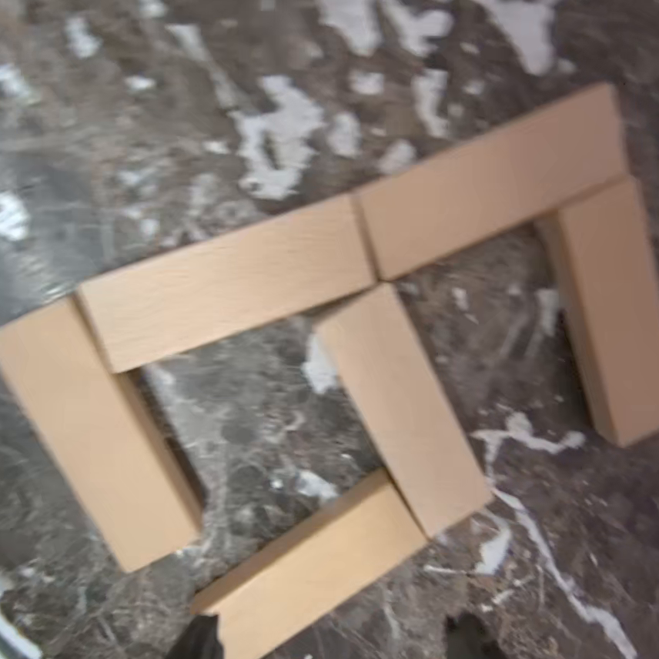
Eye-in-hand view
(1) The building block at (369,338), length end to end?
A) 9.0 centimetres B) 16.4 centimetres C) 4.9 centimetres D) 30.0 centimetres
Solution: A
(2) Determine the physical width of the building block at (369,338).
A) 0.8 centimetres B) 1.2 centimetres C) 1.9 centimetres D) 3.0 centimetres
Solution: D
(3) How much length does the laid block at (82,405) have?
A) 4.8 centimetres B) 8.9 centimetres C) 16.7 centimetres
Solution: B
